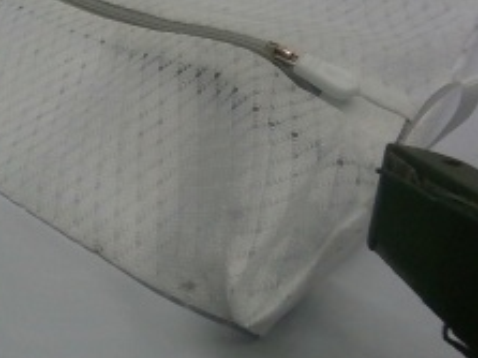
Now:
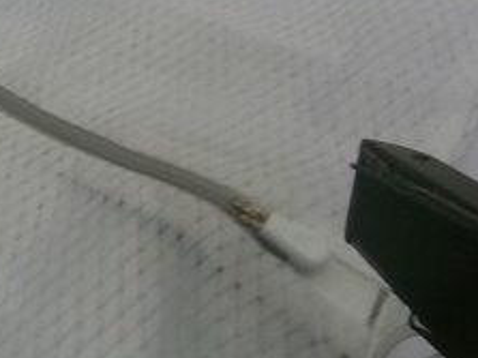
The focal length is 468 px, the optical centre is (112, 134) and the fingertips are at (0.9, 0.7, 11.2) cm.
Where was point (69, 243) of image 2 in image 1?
[110, 90]
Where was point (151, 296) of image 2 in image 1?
[188, 124]
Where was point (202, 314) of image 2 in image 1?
[236, 131]
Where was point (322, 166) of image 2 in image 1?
[352, 28]
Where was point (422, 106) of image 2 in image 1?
out of view
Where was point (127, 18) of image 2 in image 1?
out of view
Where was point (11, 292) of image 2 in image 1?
[56, 130]
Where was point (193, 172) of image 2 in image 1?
[230, 31]
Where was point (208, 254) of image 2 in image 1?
[244, 82]
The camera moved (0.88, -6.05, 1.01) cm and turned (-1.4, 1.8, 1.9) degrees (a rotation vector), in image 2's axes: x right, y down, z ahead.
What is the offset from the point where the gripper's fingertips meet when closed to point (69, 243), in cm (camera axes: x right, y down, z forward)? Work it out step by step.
Same point in image 1: (110, 90)
Lens distortion: small
Without the rotation = (110, 90) rotated by (1.4, -1.8, -1.9) degrees = (94, 79)
Parallax in y = 79 - 243 = -164 px
Pixels from centre = 79 - 134 = -55 px
Depth = (focal length * move down - pixels from centre * move ahead) / parallax = (468 * (-6.05) - (-55) * 1.01) / (-164) = (-2831.4 - (-55.55)) / (-164) = -2775.85 / (-164) = 16.9 cm
Right of the camera = (x - centre x) * depth / focal length = (69 - 112) * 16.9 / 468 = -1.6 cm
Down from the camera = (y - centre y) * depth / focal length = (243 - 134) * 16.9 / 468 = 3.9 cm
Offset = (right, down, depth) - fingertips = (-1.6, 3.9, 16.9) - (0.9, 0.7, 11.2) = (-2.5, 3.2, 5.7) cm
Would closing now pinch that exact spot? no
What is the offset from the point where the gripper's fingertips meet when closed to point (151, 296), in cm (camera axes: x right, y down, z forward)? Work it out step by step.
Same point in image 1: (188, 124)
Lens distortion: small
Without the rotation = (188, 124) rotated by (1.4, -1.8, -1.9) degrees = (172, 110)
Parallax in y = 110 - 296 = -186 px
Pixels from centre = 110 - 134 = -24 px
Depth = (focal length * move down - pixels from centre * move ahead) / parallax = (468 * (-6.05) - (-24) * 1.01) / (-186) = (-2831.4 - (-24.24)) / (-186) = -2807.16 / (-186) = 15.1 cm
Right of the camera = (x - centre x) * depth / focal length = (151 - 112) * 15.1 / 468 = 1.3 cm
Down from the camera = (y - centre y) * depth / focal length = (296 - 134) * 15.1 / 468 = 5.2 cm
Offset = (right, down, depth) - fingertips = (1.3, 5.2, 15.1) - (0.9, 0.7, 11.2) = (0.4, 4.5, 3.9) cm
Would closing now pinch that exact spot? no
